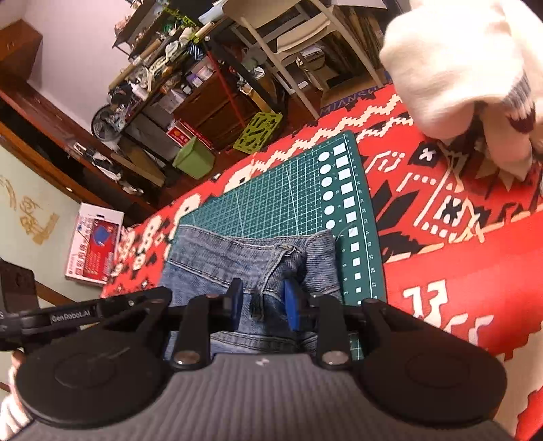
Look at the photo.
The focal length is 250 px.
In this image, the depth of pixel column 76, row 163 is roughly 1.69 m.
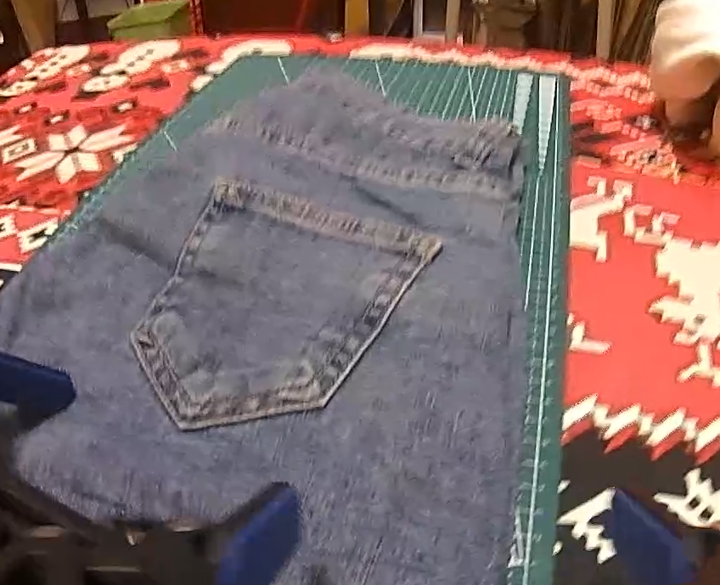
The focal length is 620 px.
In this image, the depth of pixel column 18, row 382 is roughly 0.22 m.
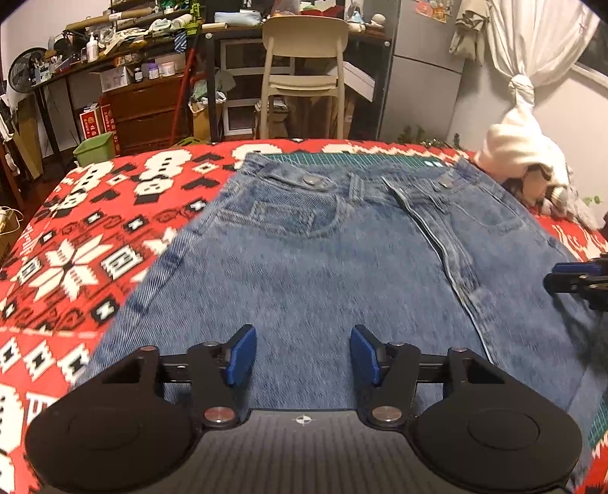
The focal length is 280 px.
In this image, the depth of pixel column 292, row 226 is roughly 0.24 m.
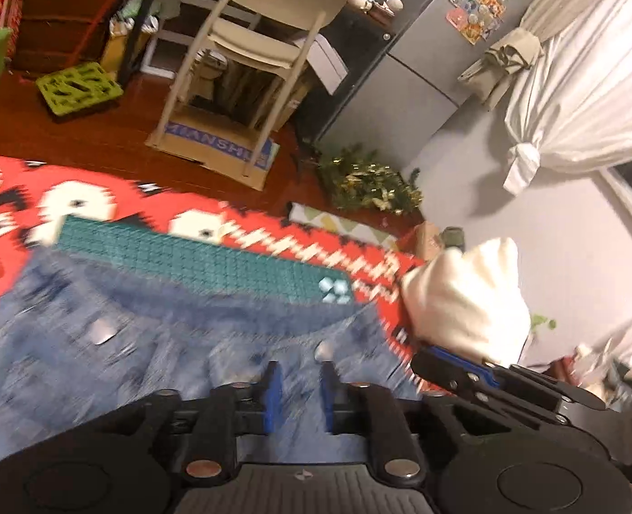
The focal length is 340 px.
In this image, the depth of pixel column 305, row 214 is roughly 1.26 m.
